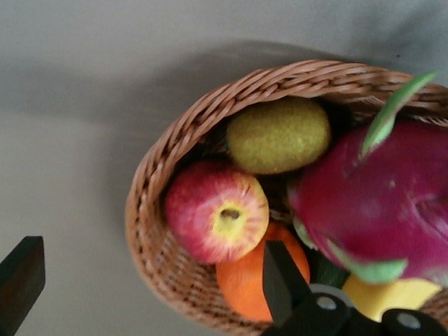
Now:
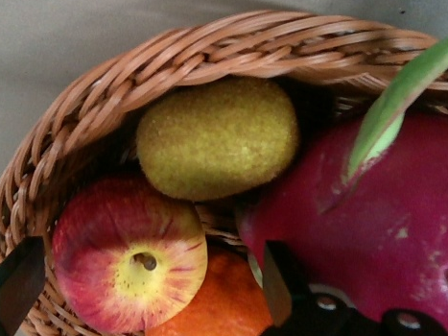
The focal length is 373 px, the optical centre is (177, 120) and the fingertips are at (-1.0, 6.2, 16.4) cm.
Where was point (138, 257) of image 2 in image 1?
[225, 212]
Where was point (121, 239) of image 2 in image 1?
[219, 198]
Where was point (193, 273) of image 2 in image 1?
[261, 223]
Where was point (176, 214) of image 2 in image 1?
[251, 184]
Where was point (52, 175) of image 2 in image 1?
[176, 156]
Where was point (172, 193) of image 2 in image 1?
[252, 167]
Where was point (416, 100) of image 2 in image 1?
[400, 111]
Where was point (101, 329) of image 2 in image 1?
[201, 258]
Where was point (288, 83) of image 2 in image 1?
[322, 101]
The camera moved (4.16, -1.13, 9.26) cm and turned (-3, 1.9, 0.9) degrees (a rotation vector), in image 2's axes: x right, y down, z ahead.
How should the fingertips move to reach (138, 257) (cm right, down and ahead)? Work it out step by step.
Same point in image 1: (225, 212)
Lens distortion: small
Without the rotation = (225, 212) rotated by (3, -1.9, -0.9) degrees = (213, 191)
Parallax in x = 213 - 138 = 75 px
Pixels from centre = 213 - 177 = 36 px
Depth = (focal length · move right - pixels from centre · move ahead) / parallax = (373 · 4.16 - 36 · 9.26) / 75 = (1551.68 - 333.36) / 75 = 1218.32 / 75 = 16.2 cm
Right of the camera = (x - centre x) · depth / focal length = (138 - 177) · 16.2 / 373 = -1.7 cm
Down from the camera = (y - centre y) · depth / focal length = (257 - 120) · 16.2 / 373 = 6.0 cm
Offset = (right, down, depth) - fingertips = (-1.7, 6.0, 16.2) - (-1.0, 6.2, 16.4) = (-0.7, -0.2, -0.2) cm
Would closing now pinch that exact spot? yes
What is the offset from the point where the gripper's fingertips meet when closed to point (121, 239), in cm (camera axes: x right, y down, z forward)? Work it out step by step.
Same point in image 1: (219, 198)
Lens distortion: small
Without the rotation = (219, 198) rotated by (3, -1.9, -0.9) degrees = (207, 177)
Parallax in x = 207 - 121 = 86 px
Pixels from centre = 207 - 177 = 30 px
Depth = (focal length · move right - pixels from centre · move ahead) / parallax = (373 · 4.16 - 30 · 9.26) / 86 = (1551.68 - 277.8) / 86 = 1273.88 / 86 = 14.8 cm
Right of the camera = (x - centre x) · depth / focal length = (121 - 177) · 14.8 / 373 = -2.2 cm
Down from the camera = (y - centre y) · depth / focal length = (239 - 120) · 14.8 / 373 = 4.7 cm
Offset = (right, down, depth) - fingertips = (-2.2, 4.7, 14.8) - (-1.0, 6.2, 16.4) = (-1.2, -1.5, -1.6) cm
Would closing now pinch that exact spot? maybe
